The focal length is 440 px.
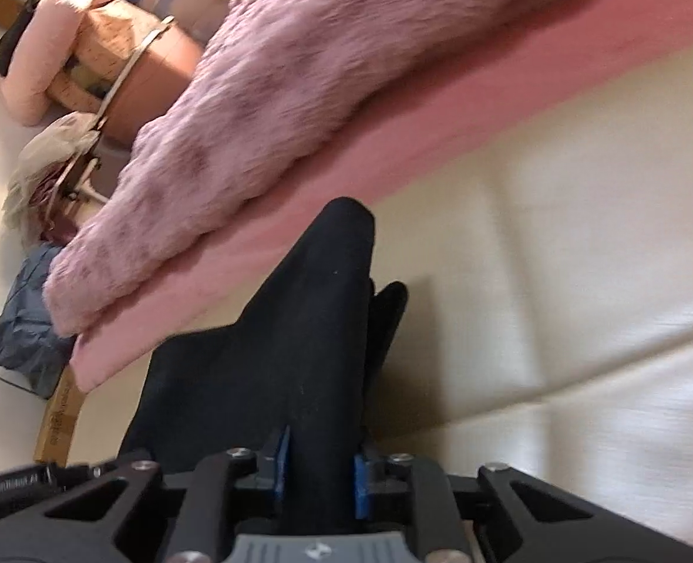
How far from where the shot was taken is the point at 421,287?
0.213 meters

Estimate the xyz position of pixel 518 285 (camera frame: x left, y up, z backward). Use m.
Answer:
(-0.072, 0.000, -0.172)

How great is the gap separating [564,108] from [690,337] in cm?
14.5

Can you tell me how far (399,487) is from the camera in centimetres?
8.6

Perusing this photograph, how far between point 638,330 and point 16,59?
2.124 meters

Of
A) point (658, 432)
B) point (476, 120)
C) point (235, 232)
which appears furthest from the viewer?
point (235, 232)

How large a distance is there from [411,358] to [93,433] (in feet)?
1.885

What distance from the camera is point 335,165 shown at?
0.331 m

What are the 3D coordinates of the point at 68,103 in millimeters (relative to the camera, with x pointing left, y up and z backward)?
(1212, 841, -1549)

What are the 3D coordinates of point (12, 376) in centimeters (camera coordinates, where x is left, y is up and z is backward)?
(120.0, -30.5, -121.0)

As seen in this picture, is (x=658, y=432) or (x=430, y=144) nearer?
(x=658, y=432)

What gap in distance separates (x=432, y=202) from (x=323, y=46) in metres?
0.148

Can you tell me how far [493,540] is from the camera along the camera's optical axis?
0.069 metres

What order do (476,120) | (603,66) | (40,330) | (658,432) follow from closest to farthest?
(658,432), (603,66), (476,120), (40,330)

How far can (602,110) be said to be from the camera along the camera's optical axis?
7.25 inches

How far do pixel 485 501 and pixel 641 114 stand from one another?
19.1 centimetres

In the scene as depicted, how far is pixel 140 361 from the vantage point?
1.745 feet

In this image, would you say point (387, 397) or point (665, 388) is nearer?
point (665, 388)

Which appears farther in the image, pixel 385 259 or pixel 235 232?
pixel 235 232

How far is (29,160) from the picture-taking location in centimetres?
121.9

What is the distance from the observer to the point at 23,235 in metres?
1.317

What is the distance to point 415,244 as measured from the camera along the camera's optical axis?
23.4cm
